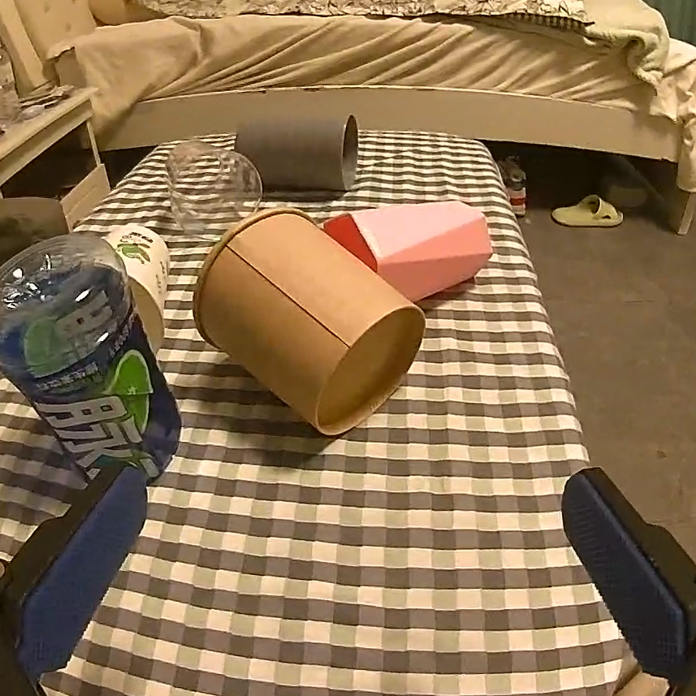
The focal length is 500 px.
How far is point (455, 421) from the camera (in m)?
0.25
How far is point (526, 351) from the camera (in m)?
0.28
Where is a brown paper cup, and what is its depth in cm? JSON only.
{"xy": [286, 303], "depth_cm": 21.4}
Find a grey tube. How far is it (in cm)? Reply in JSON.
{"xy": [300, 157], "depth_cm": 41.1}
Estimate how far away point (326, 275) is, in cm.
22.0
